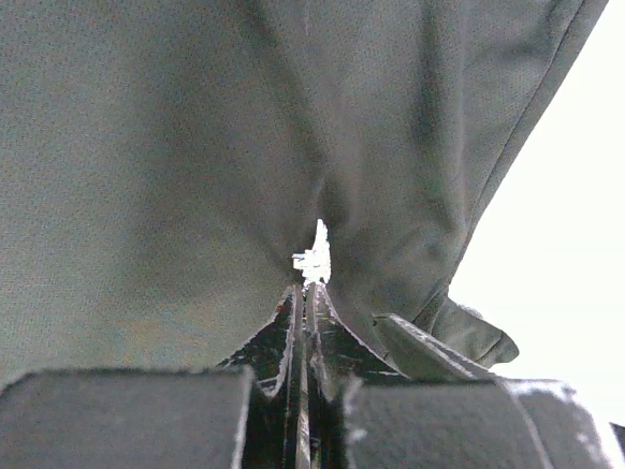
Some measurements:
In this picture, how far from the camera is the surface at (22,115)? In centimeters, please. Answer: 11 centimeters.
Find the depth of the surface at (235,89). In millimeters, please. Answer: The surface at (235,89) sits about 132 millimeters away.
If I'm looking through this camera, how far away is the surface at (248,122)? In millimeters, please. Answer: Estimated at 138 millimeters.
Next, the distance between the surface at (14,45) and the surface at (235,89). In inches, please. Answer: Around 2 inches.
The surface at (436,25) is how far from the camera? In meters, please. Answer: Maybe 0.15 meters.
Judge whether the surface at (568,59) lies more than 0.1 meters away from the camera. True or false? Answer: True
